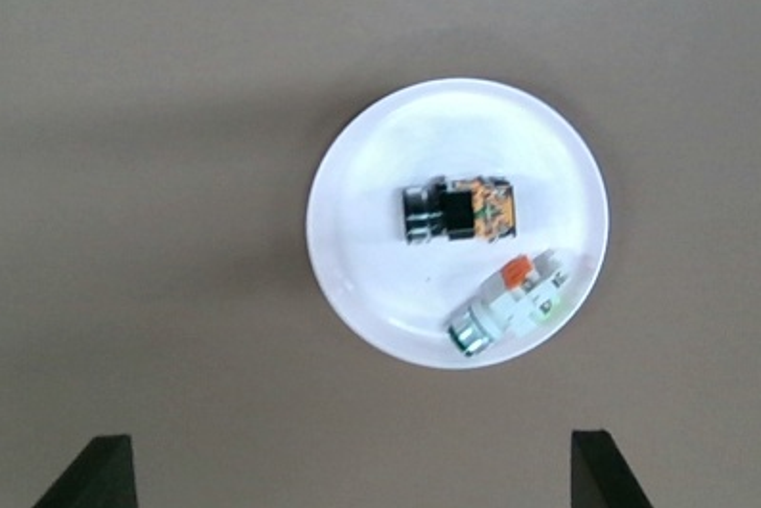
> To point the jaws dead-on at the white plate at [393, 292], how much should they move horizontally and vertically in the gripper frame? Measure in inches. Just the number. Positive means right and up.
[0.4, -2.1]
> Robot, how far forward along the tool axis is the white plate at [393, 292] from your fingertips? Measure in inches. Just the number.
12.3
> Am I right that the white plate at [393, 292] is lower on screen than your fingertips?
no
